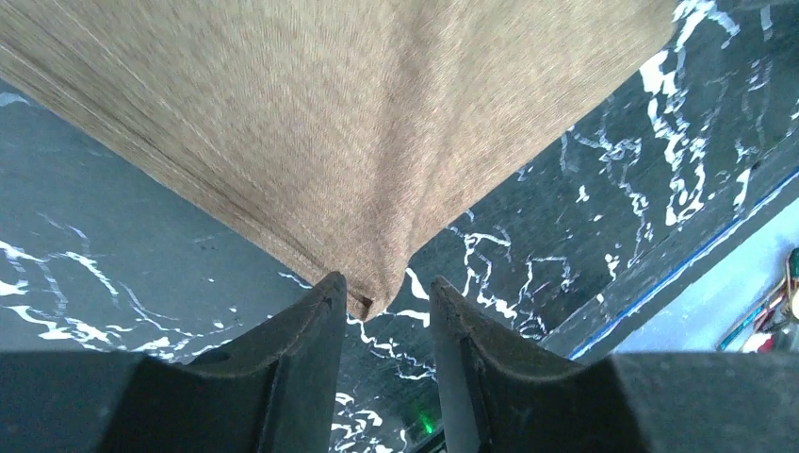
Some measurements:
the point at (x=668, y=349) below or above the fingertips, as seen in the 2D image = below
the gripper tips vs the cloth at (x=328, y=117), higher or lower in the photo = lower
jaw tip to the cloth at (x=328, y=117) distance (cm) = 8
